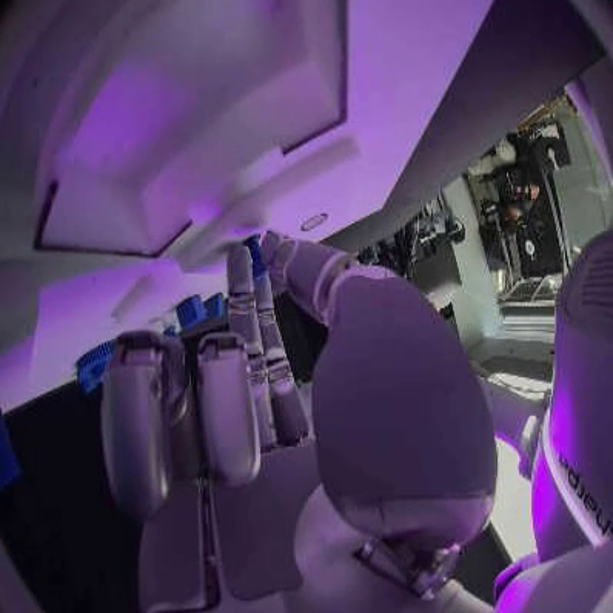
Query: The point at (273,205) closer than the point at (385,168)?
[a] Yes [b] No
Result: a
Query: distance from camera to the point at (379,134)?
[a] 3.6 inches [b] 5.7 inches
Result: a
Query: What is the Euclidean distance between the point at (358,120) and the point at (379,134)?
[a] 0.9 inches [b] 0.4 inches [c] 0.2 inches [d] 0.1 inches
Result: a
Query: How far does the point at (177,307) lie from the point of view of this shot?
[a] 2.7 inches [b] 4.1 inches [c] 6.3 inches [d] 9.7 inches
Result: c
Query: what is the distance from camera to the point at (435,231) minus the distance to the point at (358,120)
[a] 49.3 inches [b] 141.3 inches [c] 29.2 inches [d] 83.5 inches
Result: a
Query: Depth to the point at (355,148), please.
[a] 7.2 inches [b] 3.6 inches [c] 14.4 inches
Result: b
Query: The point at (273,205) is how far from the point at (435,231)?
[a] 89.7 inches [b] 63.5 inches
Result: b
